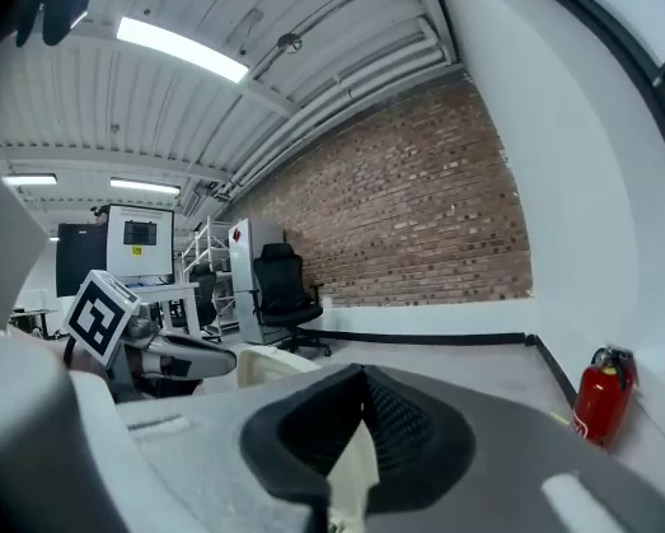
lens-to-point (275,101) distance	6.0 feet.
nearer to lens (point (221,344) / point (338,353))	Point (338,353).
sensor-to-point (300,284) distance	6.8 feet.
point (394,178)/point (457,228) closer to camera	Point (457,228).
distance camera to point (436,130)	4.5 feet.
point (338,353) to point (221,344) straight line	5.9 feet.
